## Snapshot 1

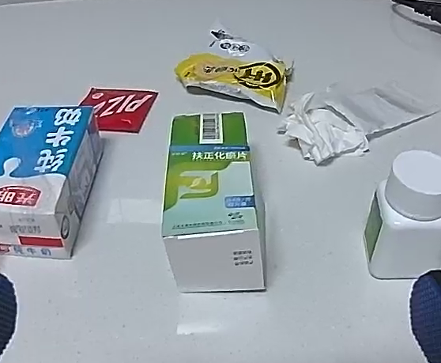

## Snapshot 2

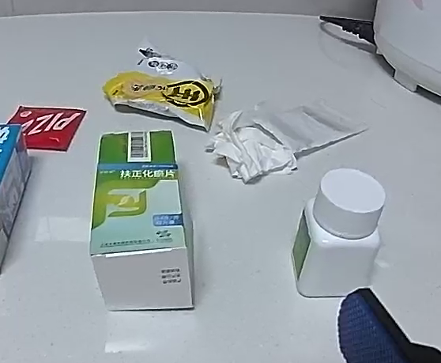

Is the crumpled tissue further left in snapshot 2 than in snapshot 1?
yes
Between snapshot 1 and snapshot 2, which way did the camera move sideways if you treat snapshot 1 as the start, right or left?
right
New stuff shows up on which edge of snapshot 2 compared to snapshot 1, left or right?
right
